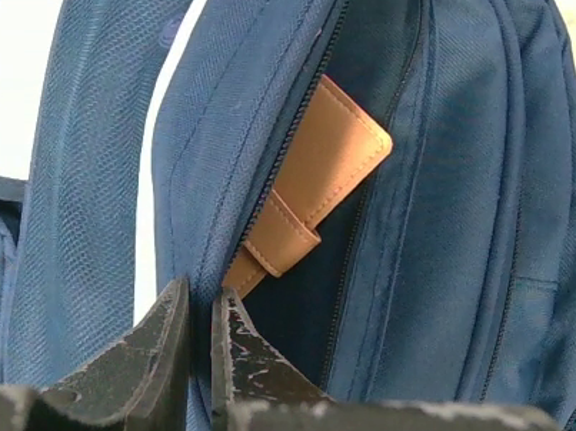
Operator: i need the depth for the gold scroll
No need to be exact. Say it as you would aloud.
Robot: gold scroll not visible
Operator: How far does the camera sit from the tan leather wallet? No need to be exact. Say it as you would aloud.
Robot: two hundred one millimetres
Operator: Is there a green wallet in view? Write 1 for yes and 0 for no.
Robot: 0
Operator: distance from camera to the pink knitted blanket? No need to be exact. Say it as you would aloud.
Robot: pink knitted blanket not found
